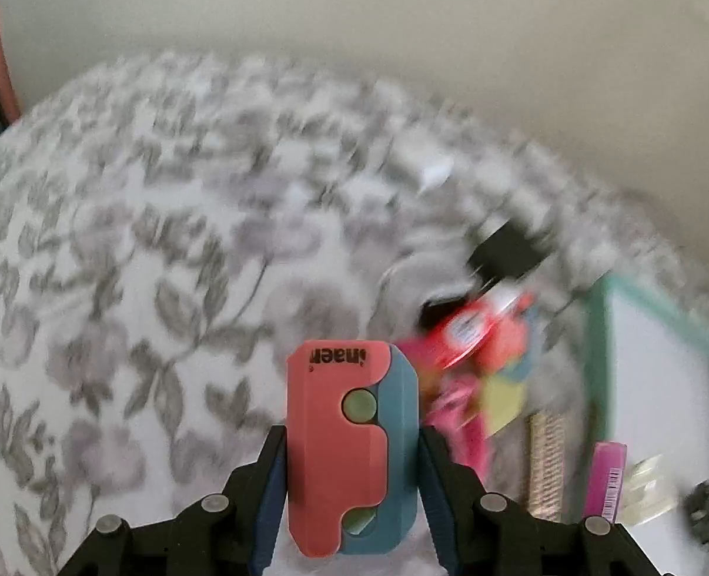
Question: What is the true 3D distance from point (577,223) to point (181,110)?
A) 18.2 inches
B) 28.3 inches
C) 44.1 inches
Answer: A) 18.2 inches

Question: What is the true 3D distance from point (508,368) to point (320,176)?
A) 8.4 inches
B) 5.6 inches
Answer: A) 8.4 inches

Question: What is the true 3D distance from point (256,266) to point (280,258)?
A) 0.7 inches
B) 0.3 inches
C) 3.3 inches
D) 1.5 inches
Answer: A) 0.7 inches

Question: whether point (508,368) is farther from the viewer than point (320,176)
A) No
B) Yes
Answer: A) No

